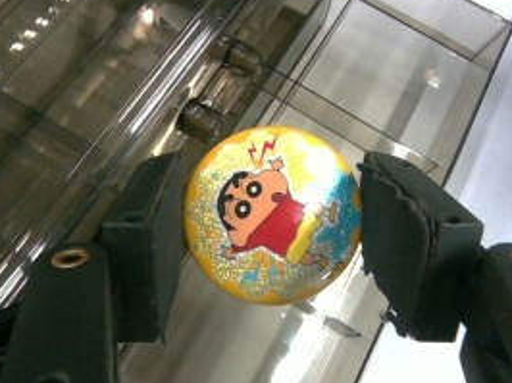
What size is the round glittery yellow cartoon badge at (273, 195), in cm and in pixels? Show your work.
Actual size ~ 3.7 cm
Opposite edges: (273, 127), (273, 303)
Apparent size = 303 - 127 = 176 px
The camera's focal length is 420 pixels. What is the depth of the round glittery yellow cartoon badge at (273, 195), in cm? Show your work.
Depth = focal length * actual size / apparent size = 420 * 3.7 / 176 = 8.8 cm
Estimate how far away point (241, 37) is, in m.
0.132
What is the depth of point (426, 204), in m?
0.073
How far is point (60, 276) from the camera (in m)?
0.065
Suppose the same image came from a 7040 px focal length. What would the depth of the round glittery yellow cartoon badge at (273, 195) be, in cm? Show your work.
Depth = focal length * actual size / apparent size = 7040 * 3.7 / 176 = 148.0 cm
